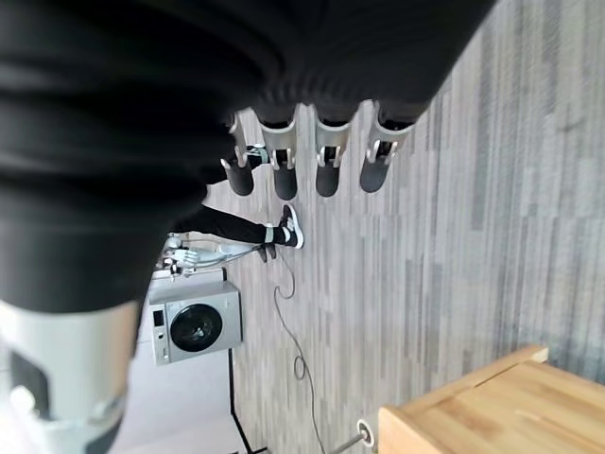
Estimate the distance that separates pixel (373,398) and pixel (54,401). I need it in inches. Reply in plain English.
They're about 44.2in apart.

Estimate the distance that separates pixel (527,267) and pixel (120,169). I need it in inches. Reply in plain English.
They're about 28.8in apart.

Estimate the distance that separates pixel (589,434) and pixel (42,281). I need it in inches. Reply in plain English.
They're about 23.2in apart.

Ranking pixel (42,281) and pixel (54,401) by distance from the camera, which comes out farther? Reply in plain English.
Pixel (54,401) is the farther one.

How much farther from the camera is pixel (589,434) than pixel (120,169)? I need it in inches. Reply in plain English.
That's about 12.3in.

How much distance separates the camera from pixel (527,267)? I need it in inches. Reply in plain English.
Around 23.1in.

